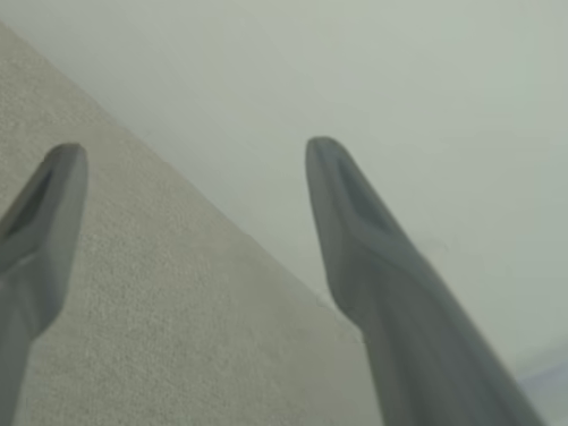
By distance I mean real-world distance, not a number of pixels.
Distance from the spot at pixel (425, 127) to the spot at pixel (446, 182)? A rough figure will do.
11 cm
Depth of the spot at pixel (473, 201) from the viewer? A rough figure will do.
89 cm
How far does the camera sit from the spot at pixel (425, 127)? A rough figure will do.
78 cm
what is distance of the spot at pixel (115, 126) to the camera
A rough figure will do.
45 cm
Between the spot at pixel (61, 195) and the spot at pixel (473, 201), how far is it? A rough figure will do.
86 cm
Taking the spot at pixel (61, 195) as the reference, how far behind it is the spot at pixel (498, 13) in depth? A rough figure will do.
59 cm
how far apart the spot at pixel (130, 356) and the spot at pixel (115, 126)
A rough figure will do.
21 cm
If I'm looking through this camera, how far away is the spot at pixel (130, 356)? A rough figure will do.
31 cm
